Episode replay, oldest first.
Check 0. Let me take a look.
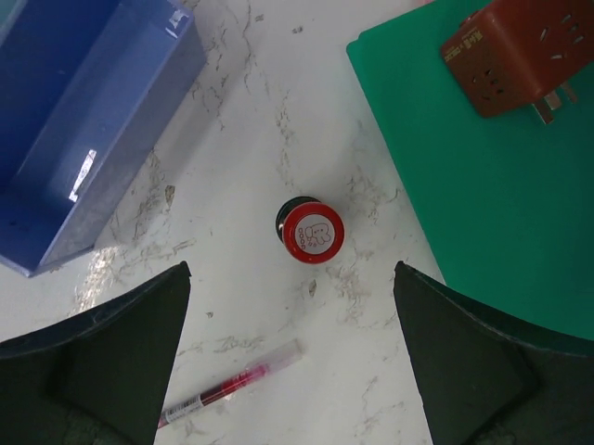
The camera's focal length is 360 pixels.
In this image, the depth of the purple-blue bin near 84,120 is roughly 25.5 cm.
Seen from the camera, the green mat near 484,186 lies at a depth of 24.8 cm.
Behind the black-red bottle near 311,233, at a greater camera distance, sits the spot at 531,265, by 4.9 cm.
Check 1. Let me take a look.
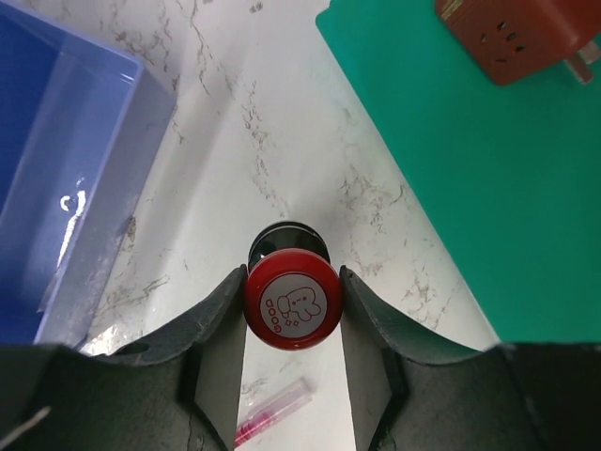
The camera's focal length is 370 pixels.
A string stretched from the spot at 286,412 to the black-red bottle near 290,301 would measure 15.8 cm.
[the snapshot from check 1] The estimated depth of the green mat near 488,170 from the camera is 20.0 cm.
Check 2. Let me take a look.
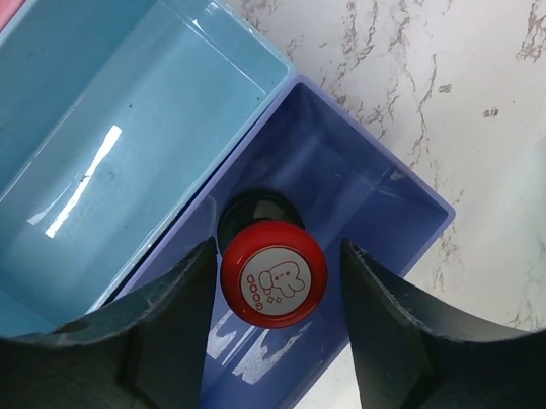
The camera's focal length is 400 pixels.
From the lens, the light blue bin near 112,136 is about 18.9 cm away.
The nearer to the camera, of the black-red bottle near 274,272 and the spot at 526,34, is the black-red bottle near 274,272.
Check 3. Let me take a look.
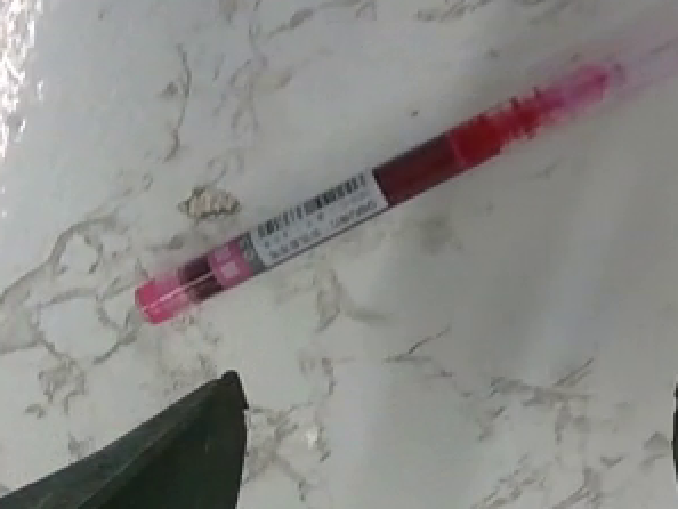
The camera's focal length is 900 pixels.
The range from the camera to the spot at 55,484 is 10.4 cm.
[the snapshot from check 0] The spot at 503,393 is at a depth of 7.3 cm.
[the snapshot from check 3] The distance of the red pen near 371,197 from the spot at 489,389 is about 5.6 cm.
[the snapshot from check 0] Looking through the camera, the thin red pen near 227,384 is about 27.6 cm away.
